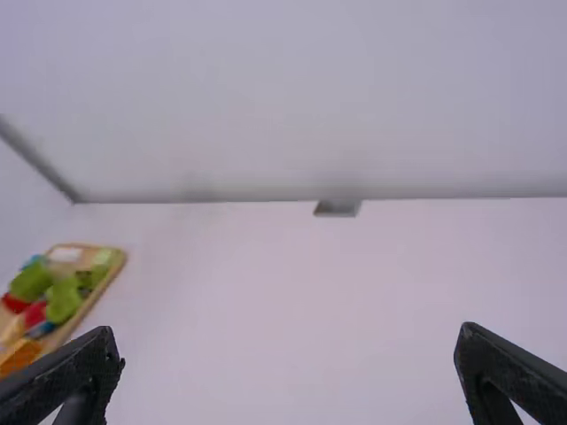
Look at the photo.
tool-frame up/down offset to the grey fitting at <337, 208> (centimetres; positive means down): 12.9
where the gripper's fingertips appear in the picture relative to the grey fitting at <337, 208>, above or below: below
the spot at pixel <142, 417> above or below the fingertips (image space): below
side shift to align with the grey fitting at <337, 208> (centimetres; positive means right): 7.1
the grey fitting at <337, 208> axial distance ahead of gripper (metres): 0.372
